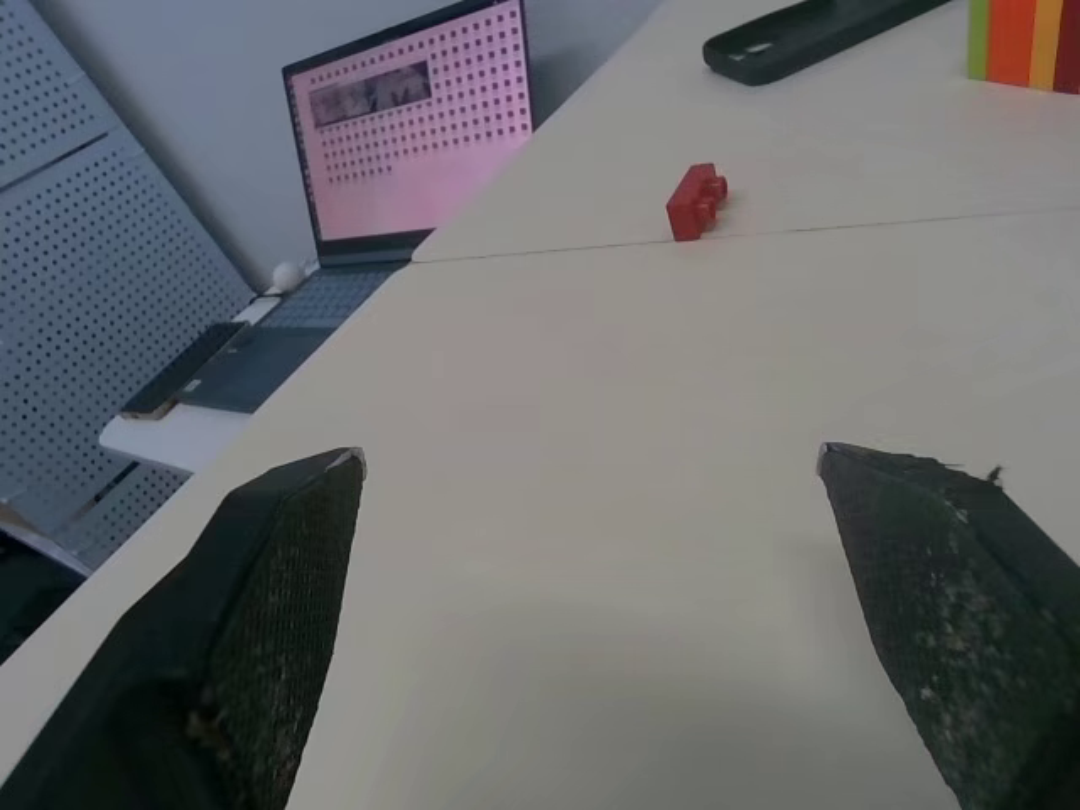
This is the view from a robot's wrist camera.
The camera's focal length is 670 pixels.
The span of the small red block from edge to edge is 22 millimeters.
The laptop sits 831 millimeters from the camera.
